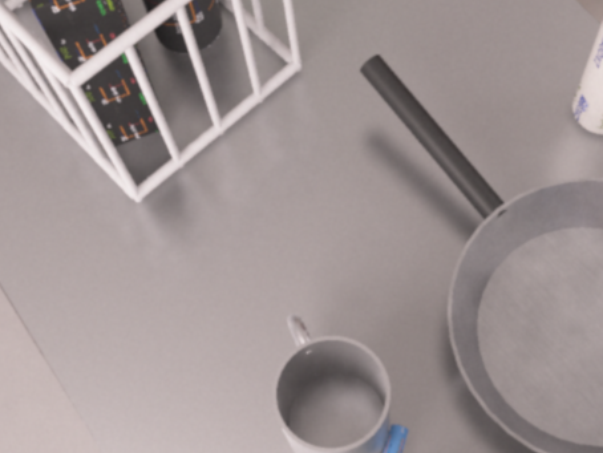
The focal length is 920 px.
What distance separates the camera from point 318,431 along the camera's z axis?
72.6cm

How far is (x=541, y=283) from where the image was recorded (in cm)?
76.0

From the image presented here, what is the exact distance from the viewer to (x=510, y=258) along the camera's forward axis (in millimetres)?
771

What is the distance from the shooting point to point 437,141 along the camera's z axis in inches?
29.92

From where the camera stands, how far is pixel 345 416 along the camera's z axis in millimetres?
729

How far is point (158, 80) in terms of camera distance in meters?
0.876

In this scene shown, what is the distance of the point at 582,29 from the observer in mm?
861

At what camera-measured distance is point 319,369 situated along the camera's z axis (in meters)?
0.723
